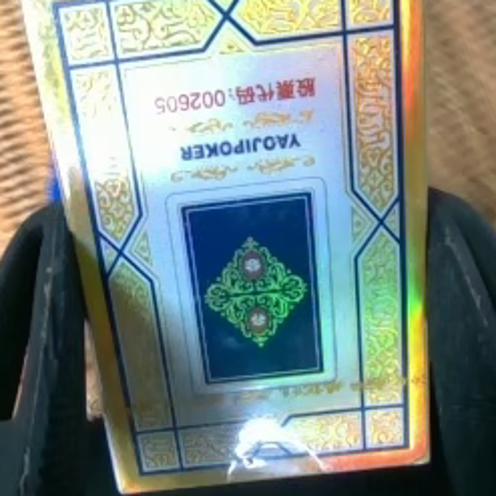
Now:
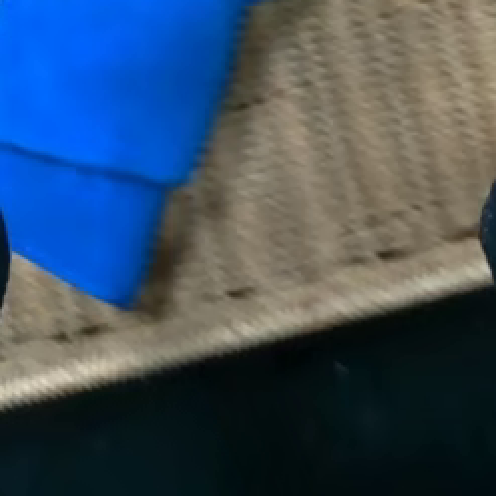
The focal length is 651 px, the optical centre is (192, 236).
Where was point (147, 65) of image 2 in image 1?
hidden
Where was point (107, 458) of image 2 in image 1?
hidden
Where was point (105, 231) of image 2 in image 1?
hidden
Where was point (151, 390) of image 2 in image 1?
hidden
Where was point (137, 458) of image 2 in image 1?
hidden
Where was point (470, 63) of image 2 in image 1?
out of view
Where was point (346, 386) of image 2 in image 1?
out of view
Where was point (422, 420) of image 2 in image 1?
out of view
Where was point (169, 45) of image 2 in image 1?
hidden
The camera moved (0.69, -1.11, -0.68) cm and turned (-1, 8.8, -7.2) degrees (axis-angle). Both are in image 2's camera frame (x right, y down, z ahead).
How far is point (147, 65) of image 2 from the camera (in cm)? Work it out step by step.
Match in image 1: hidden, so can't triangulate
Depth ≈ 21.5 cm
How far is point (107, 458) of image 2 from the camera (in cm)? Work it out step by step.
Match in image 1: hidden, so can't triangulate
Depth ≈ 26.4 cm
